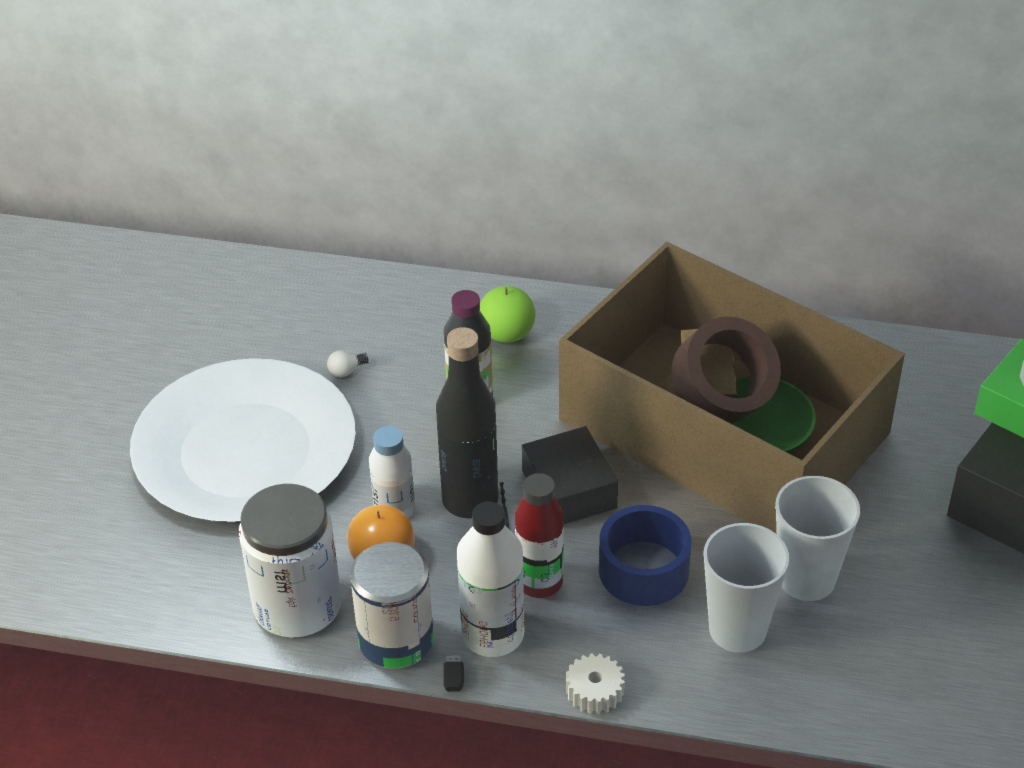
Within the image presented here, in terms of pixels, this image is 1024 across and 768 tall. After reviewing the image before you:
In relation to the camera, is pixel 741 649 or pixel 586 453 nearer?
pixel 741 649

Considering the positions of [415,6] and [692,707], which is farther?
[415,6]

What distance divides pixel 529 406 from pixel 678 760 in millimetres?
635

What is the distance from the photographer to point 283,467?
197.4 cm

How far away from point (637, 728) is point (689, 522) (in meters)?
0.263

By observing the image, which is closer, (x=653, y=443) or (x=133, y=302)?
(x=653, y=443)

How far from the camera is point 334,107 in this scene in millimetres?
2327

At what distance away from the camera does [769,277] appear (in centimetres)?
237.8

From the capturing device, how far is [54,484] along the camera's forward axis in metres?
1.968

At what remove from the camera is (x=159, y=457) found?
1.977 meters

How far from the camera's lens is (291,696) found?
2500 millimetres

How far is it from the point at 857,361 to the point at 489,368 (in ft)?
1.295

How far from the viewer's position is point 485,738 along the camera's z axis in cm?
244.7

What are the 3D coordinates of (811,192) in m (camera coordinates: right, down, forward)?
(0.369, -0.236, 2.269)

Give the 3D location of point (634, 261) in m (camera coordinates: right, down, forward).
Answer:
(0.160, -0.160, 2.405)

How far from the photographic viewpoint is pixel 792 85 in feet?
7.104

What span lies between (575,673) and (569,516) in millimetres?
207
